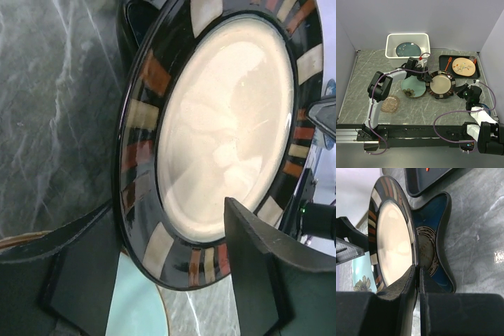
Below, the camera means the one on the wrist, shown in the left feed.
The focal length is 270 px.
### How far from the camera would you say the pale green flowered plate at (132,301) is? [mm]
Roughly 186 mm from the viewpoint.

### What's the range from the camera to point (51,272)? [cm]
Depth: 6.8 cm.

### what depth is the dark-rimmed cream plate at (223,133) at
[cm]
Around 19.9 cm.

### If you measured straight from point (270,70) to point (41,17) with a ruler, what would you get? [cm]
approx 15.6 cm

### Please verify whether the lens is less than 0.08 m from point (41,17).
no

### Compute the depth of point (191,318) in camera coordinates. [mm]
The depth is 282 mm.

